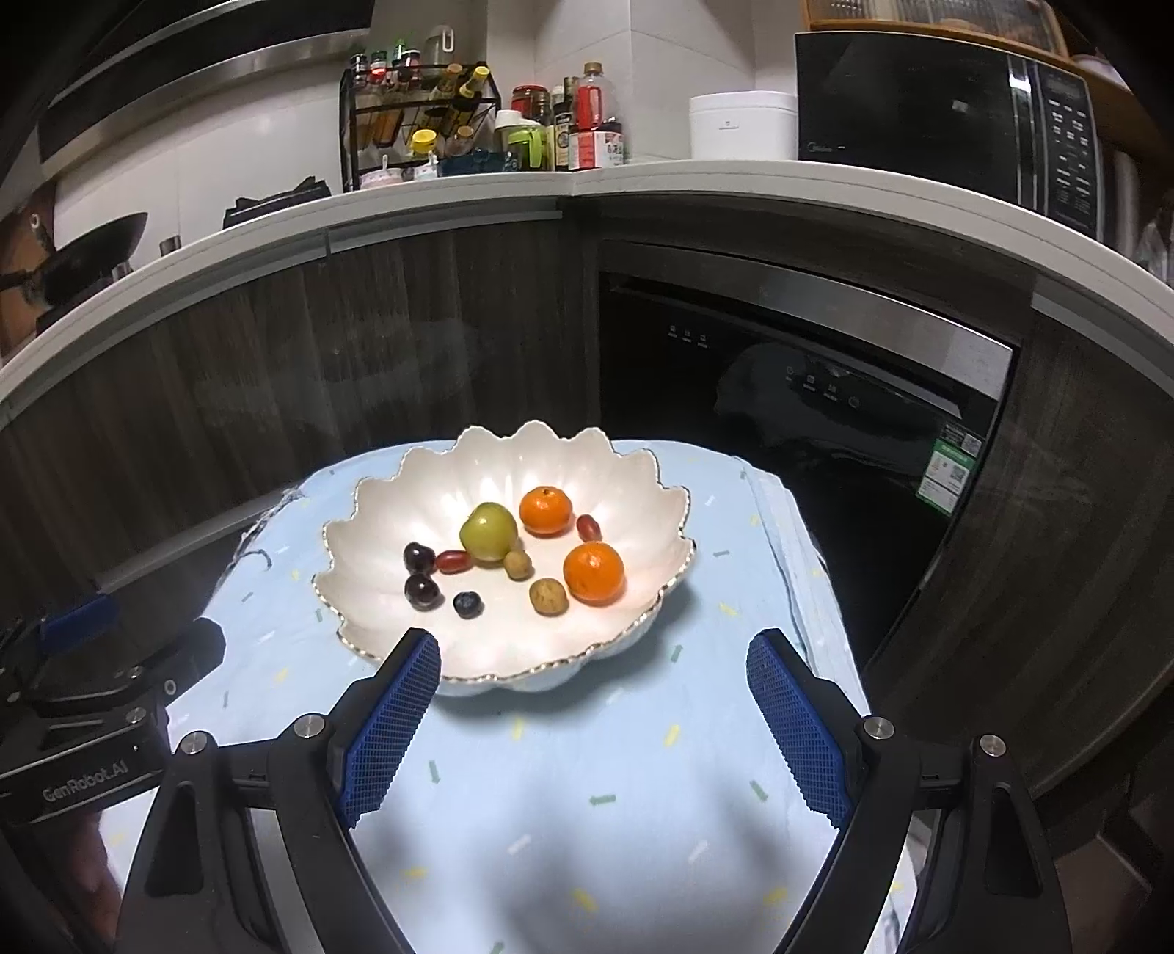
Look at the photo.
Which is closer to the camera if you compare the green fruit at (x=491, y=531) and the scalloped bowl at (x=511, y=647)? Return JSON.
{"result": "scalloped bowl"}
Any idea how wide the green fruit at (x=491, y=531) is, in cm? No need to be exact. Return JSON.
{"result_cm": 4}
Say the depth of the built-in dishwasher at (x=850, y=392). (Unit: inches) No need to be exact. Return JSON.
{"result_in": 15}
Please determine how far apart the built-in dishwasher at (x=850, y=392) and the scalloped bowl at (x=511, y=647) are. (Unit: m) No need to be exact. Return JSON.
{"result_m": 0.39}
